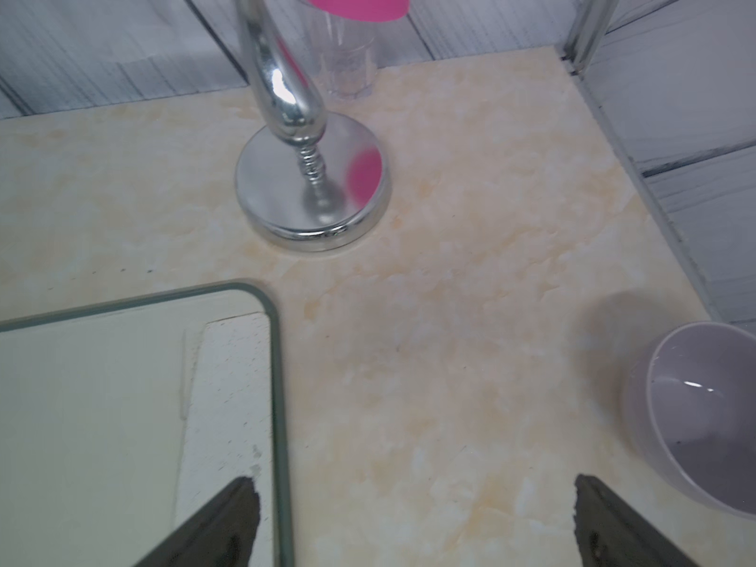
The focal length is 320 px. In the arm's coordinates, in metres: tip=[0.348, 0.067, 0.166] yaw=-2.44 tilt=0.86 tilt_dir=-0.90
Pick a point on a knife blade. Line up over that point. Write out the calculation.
Knife blade: at (226, 383)
Going straight down, the gripper lands at: (413, 451)
Gap right in the image ≈ -0.145 m
Gap up in the image ≈ 0.044 m
Image right, in the arm's axes = (cos(yaw), sin(yaw)) = (cos(-2.44), sin(-2.44)) = (-0.764, -0.645)
Image up, in the arm's axes = (-sin(yaw), cos(yaw)) = (0.645, -0.764)
Move = gap right × image right + gap up × image up = -0.145 × (-0.764, -0.645) + 0.044 × (0.645, -0.764) = (0.139, 0.060) m
New position = tip + move = (0.348, 0.067) + (0.139, 0.060) = (0.487, 0.127) m
Length of the move = √(0.139² + 0.060²) = 0.151 m
Lined up to begin with (within 0.02 m)? 0.151 ≥ 0.02, so no
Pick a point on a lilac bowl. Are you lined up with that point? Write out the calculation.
Lilac bowl: at (727, 422)
Going straight down, the gripper lands at: (413, 451)
Gap right in the image ≈ 0.238 m
Gap up in the image ≈ 0.020 m
Image right, in the arm's axes = (cos(yaw), sin(yaw)) = (cos(-2.44), sin(-2.44)) = (-0.764, -0.645)
Image up, in the arm's axes = (-sin(yaw), cos(yaw)) = (0.645, -0.764)
Move = gap right × image right + gap up × image up = 0.238 × (-0.764, -0.645) + 0.020 × (0.645, -0.764) = (-0.169, -0.169) m
New position = tip + move = (0.348, 0.067) + (-0.169, -0.169) = (0.179, -0.102) m
Length of the move = √((-0.169)² + (-0.169)²) = 0.239 m
Lined up (within 0.02 m)? 0.239 ≥ 0.02, so no
